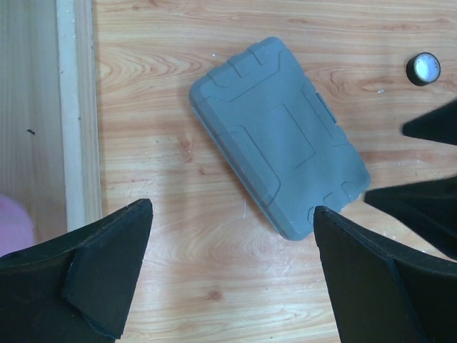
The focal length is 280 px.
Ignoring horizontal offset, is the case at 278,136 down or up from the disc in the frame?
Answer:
down
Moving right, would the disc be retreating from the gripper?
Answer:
Yes
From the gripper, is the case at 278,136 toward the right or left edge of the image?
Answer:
right
